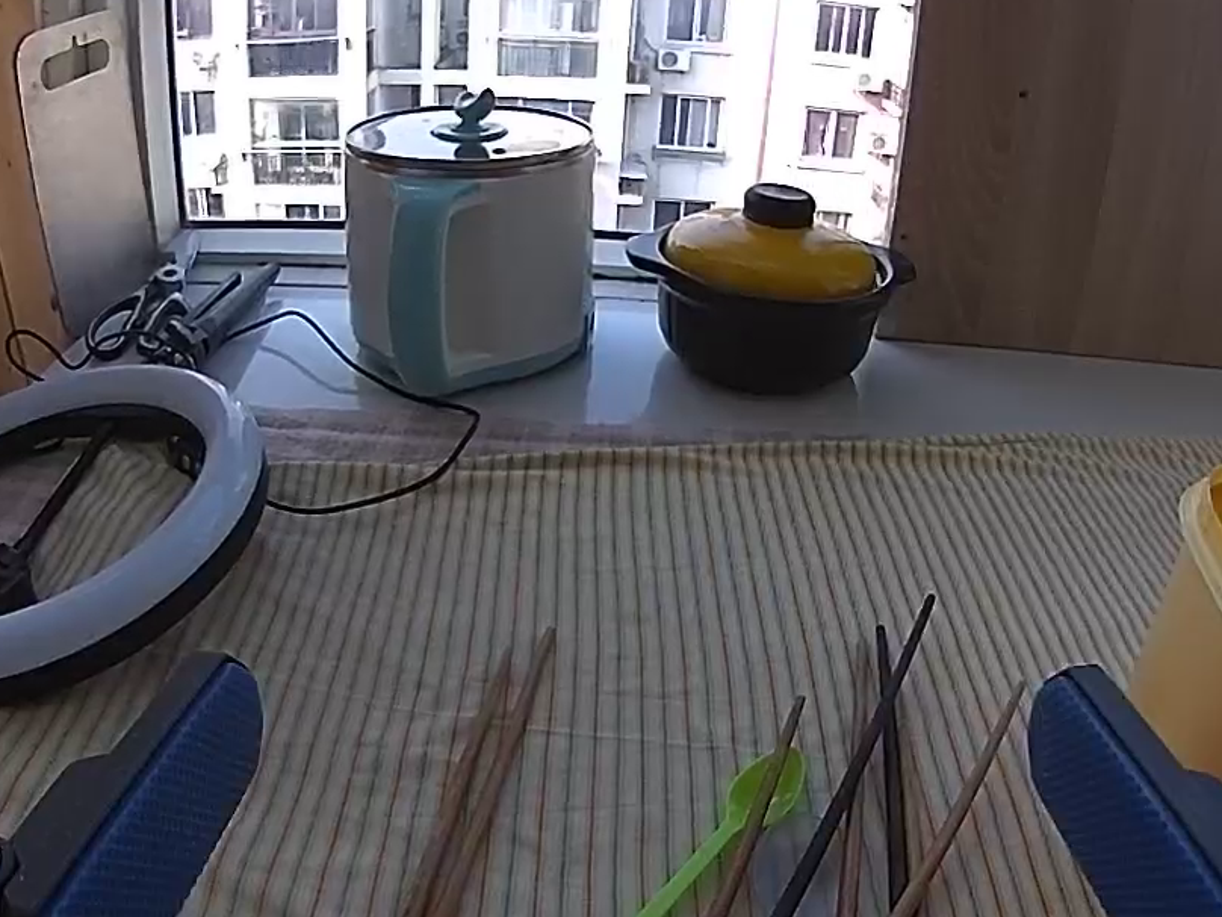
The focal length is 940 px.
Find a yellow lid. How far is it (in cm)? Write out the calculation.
Location: (762, 248)
Opposite edges: (661, 241), (858, 241)
Span in pixels = 858 - 661 = 197 px
True span ~ 13.4 cm
Distance = focal length * true span / span in pixels = 940 * 13.4 / 197 = 63.9 cm
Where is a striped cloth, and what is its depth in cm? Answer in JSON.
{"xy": [704, 583], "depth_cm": 44.7}
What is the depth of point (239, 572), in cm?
41.8
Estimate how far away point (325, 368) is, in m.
0.61
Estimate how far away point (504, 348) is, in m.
0.59
